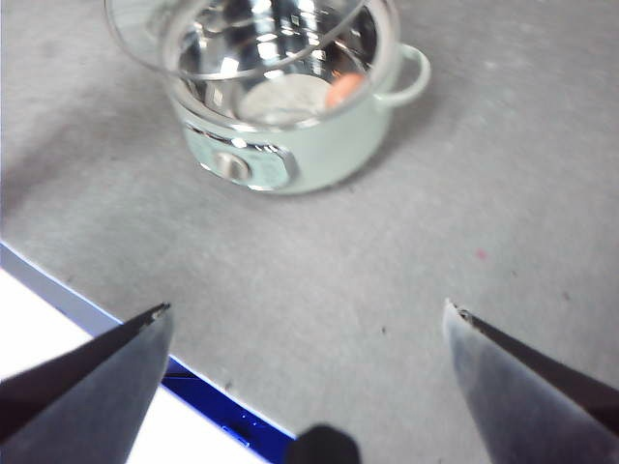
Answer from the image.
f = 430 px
Input: Give the fingertip-relative position of the raised lid at (233, 40), gripper frame. Give it in meters. Format: JSON Count left and up and forward as positive.
Output: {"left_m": 0.093, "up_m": 0.095, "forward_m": 0.425}
Input: Would moving the gripper 0.18 m in its pointing direction leave it still before the pot at (319, 145)? Format: JSON
Output: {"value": true}
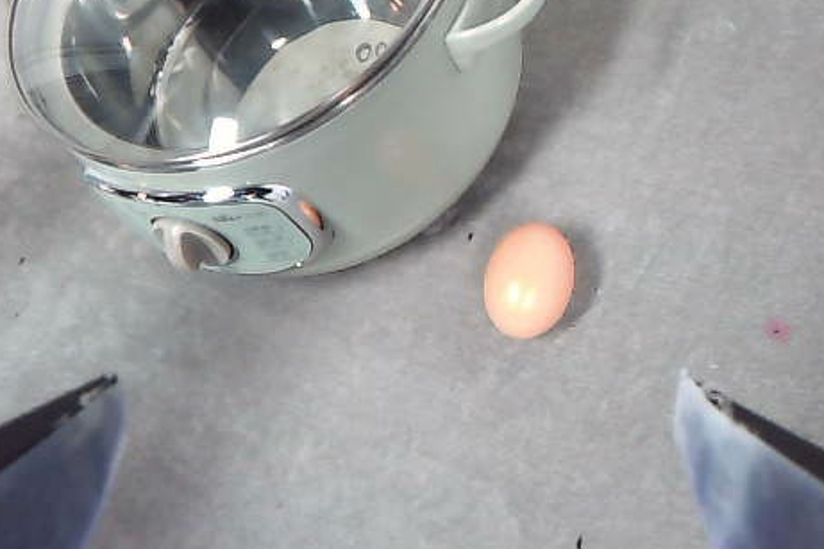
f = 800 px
Input: Would moving the gripper 0.48 m in its pointing direction leave it still before the pot at (422, 156)? Format: JSON
Output: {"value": false}
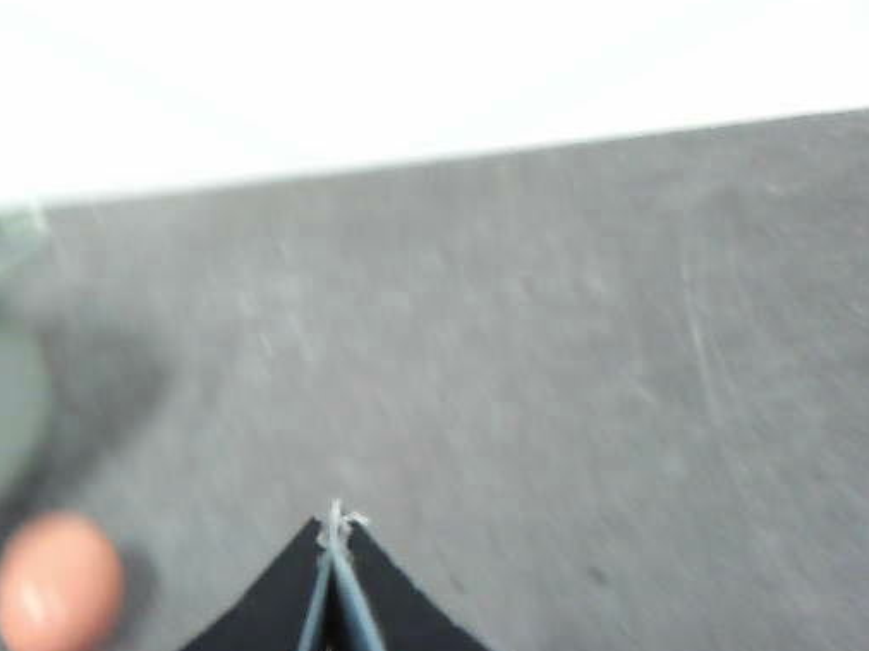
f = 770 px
Input: Would moving the gripper 0.05 m in its pointing direction leave it still before the egg at (57, 591)? Format: JSON
Output: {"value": true}
